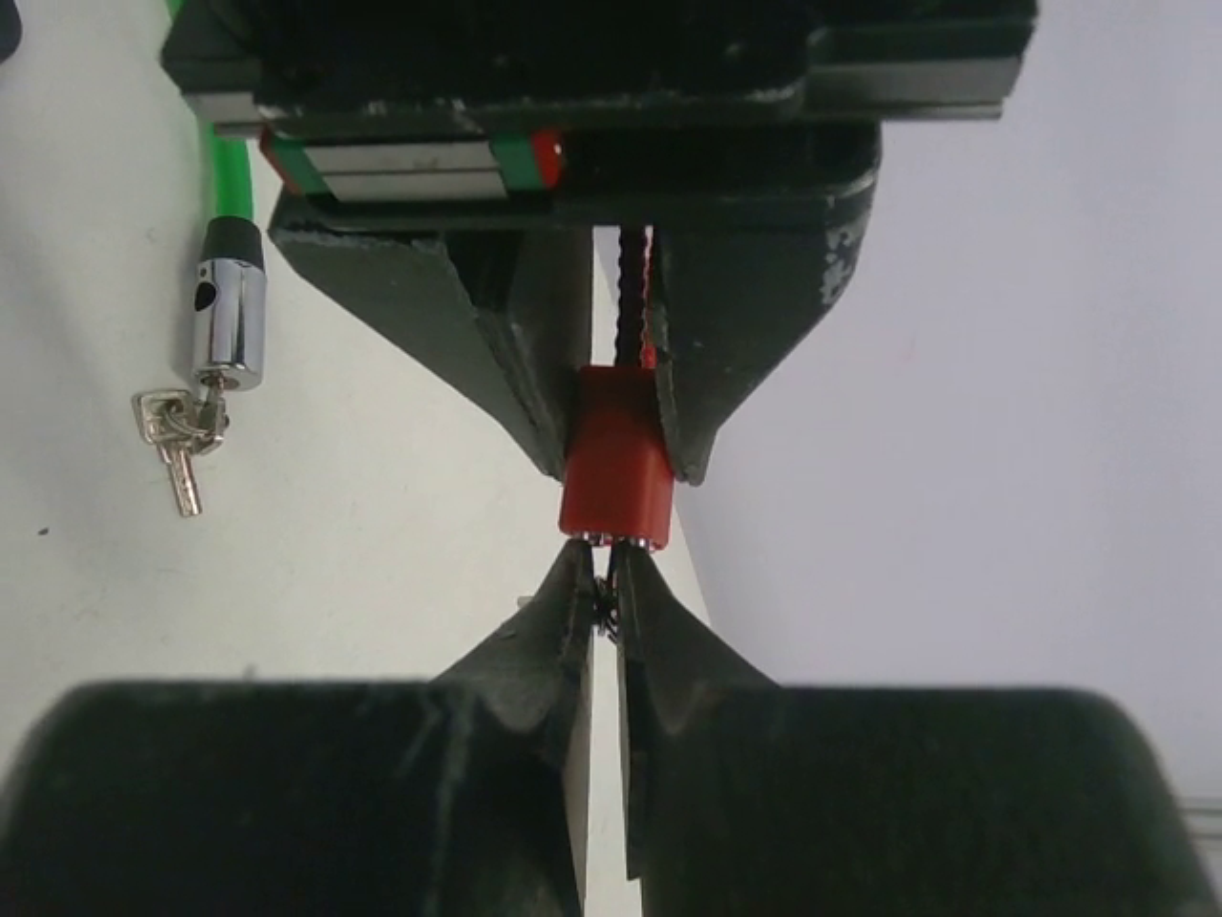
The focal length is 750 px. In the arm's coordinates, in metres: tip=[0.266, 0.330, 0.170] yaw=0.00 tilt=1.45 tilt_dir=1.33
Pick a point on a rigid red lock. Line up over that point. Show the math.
Rigid red lock: at (617, 472)
Where the gripper would land: (122, 621)
Offset right in the image ≈ -0.020 m (as if seen from straight overhead; perspective puts the point's pixel right of the landing spot)
Offset up in the image ≈ 0.007 m
Image right, in the arm's axes = (cos(yaw), sin(yaw)) = (cos(0.00), sin(0.00)) = (1.000, 0.000)
Image up, in the arm's axes = (-sin(yaw), cos(yaw)) = (0.000, 1.000)
Move = offset right · image right + offset up · image up = -0.020 · (1.000, 0.000) + 0.007 · (0.000, 1.000) = (-0.020, 0.007) m
Target = tip + move = (0.266, 0.330) + (-0.020, 0.007) = (0.246, 0.337) m
Length of the move = √((-0.020)² + 0.007²) = 0.021 m
Already lined up (within 0.02 m)? 0.021 ≥ 0.02, so no
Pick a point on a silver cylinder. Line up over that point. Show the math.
Silver cylinder: at (231, 287)
Where the gripper would land: (122, 621)
Offset right in the image ≈ -0.007 m (as if seen from straight overhead; perspective puts the point's pixel right of the landing spot)
Offset up in the image ≈ 0.106 m
Image right, in the arm's axes = (cos(yaw), sin(yaw)) = (cos(0.00), sin(0.00)) = (1.000, 0.000)
Image up, in the arm's axes = (-sin(yaw), cos(yaw)) = (0.000, 1.000)
Move = offset right · image right + offset up · image up = -0.007 · (1.000, 0.000) + 0.106 · (0.000, 1.000) = (-0.007, 0.106) m
Target = tip + move = (0.266, 0.330) + (-0.007, 0.106) = (0.259, 0.436) m
Length of the move = √((-0.007)² + 0.106²) = 0.106 m
Already lined up (within 0.02 m)? 0.106 ≥ 0.02, so no
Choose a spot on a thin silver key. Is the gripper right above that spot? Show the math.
Thin silver key: at (155, 405)
Where the gripper would land: (122, 621)
Offset right in the image ≈ -0.010 m (as if seen from straight overhead; perspective puts the point's pixel right of the landing spot)
Offset up in the image ≈ 0.065 m
Image right, in the arm's axes = (cos(yaw), sin(yaw)) = (cos(0.00), sin(0.00)) = (1.000, 0.000)
Image up, in the arm's axes = (-sin(yaw), cos(yaw)) = (0.000, 1.000)
Move = offset right · image right + offset up · image up = -0.010 · (1.000, 0.000) + 0.065 · (0.000, 1.000) = (-0.010, 0.065) m
Target = tip + move = (0.266, 0.330) + (-0.010, 0.065) = (0.256, 0.395) m
Length of the move = √((-0.010)² + 0.065²) = 0.066 m
Lined up (within 0.02 m)? 0.066 ≥ 0.02, so no
